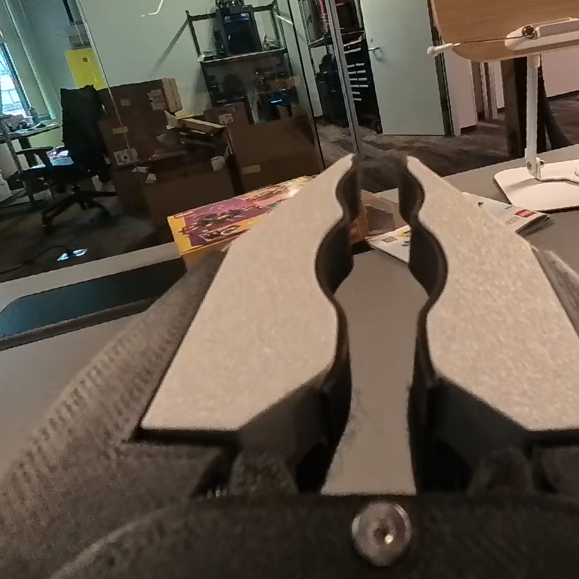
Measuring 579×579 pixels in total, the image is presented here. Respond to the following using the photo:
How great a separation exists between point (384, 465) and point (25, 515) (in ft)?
0.580

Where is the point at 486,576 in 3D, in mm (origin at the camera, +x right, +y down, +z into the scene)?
(20, 28, 49)

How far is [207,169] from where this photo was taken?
9.277 ft

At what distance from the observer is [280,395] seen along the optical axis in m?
0.073

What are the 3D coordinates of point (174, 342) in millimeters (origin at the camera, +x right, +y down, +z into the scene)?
(-17, 7, 84)

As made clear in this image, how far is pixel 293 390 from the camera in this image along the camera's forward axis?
0.073 metres

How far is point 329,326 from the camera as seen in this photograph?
3.19 inches

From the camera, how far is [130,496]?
0.219 feet

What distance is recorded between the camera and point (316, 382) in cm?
7.4

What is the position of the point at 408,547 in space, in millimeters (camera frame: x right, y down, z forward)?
(14, 27, 54)

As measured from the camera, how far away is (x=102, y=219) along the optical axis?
155.44 inches

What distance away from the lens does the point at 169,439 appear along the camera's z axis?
0.236ft

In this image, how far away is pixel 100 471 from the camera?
70 millimetres
